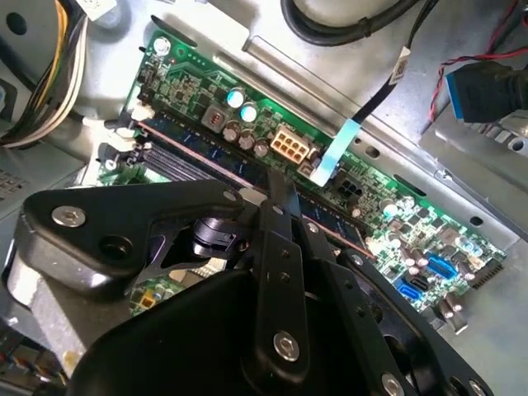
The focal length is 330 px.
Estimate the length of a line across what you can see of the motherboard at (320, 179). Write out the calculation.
Actual span ≈ 23.7 cm
Opposite edges: (127, 102), (503, 252)
Apparent span = √((503 − 127)² + (252 − 102)²) = 405 px
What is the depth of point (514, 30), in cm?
16.1
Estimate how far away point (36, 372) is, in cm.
21.7
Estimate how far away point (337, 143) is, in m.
0.162
